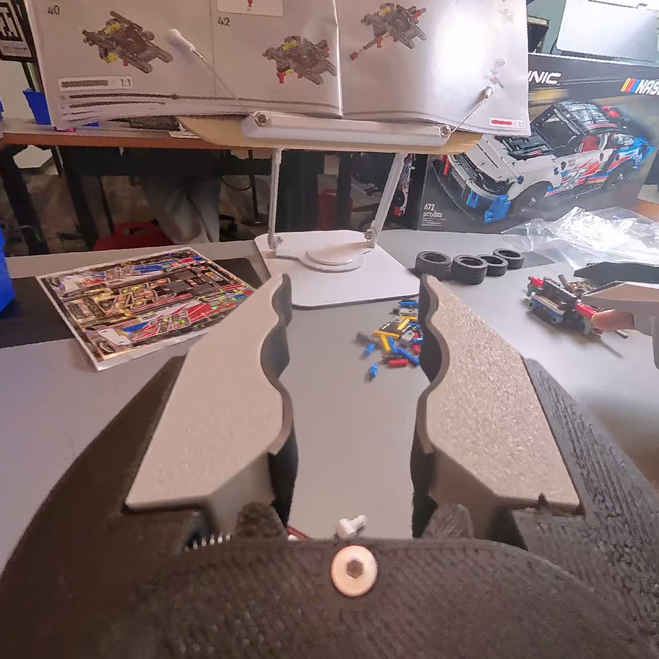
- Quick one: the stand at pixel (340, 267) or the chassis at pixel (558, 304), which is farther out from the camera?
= stand
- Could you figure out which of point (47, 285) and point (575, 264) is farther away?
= point (575, 264)
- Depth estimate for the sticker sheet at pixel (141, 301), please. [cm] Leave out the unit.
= 38.1
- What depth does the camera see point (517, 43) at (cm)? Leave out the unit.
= 41.1
